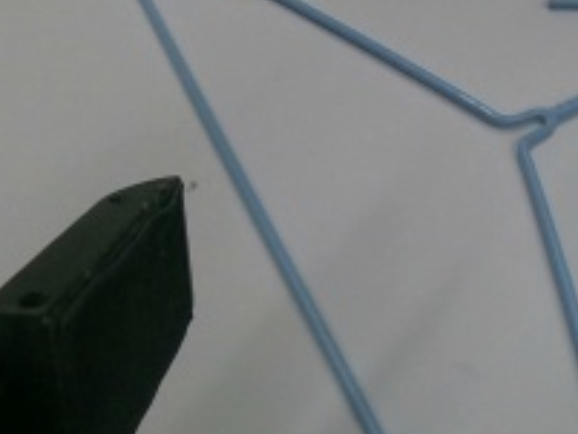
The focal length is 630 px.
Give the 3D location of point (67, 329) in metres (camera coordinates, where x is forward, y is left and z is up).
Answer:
(0.067, 0.022, -0.011)

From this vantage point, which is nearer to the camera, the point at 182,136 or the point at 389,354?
the point at 389,354

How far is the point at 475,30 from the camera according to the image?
0.259m

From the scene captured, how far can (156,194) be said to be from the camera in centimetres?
9.0

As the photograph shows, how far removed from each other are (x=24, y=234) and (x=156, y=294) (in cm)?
15.2

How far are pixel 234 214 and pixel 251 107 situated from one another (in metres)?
0.048

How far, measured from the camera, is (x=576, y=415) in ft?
0.591

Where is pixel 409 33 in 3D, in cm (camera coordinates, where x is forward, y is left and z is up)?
(26.1, -5.2, 7.9)

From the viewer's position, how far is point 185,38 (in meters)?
0.265

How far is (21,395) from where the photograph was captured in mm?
68

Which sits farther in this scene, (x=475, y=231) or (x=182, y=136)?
(x=182, y=136)

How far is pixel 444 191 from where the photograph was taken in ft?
0.725

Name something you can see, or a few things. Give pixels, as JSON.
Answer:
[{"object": "hanger", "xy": [378, 53]}]

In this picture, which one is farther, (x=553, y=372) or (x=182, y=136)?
(x=182, y=136)

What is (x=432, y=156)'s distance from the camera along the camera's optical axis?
0.228 m

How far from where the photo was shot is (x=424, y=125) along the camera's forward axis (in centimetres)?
23.6

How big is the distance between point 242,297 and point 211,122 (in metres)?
0.073
